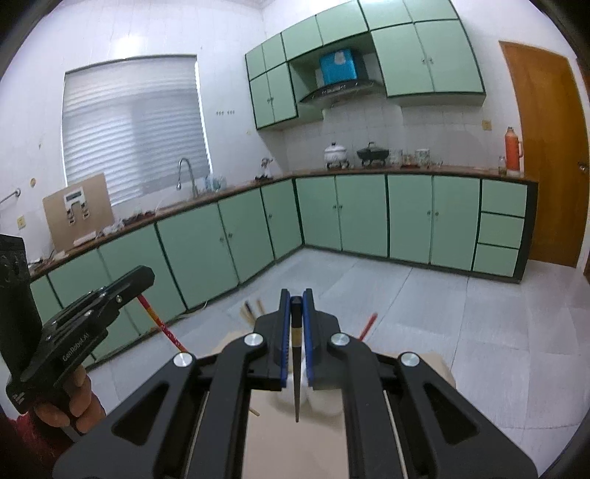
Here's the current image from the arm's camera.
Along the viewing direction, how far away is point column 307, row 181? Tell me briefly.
Around 207 cm.

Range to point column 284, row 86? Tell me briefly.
Maybe 189 cm.

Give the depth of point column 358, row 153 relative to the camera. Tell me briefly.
It's roughly 182 cm from the lens.

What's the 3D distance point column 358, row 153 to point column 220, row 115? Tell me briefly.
About 146 cm, straight-line.

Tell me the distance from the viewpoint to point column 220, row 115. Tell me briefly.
Close to 201 cm.

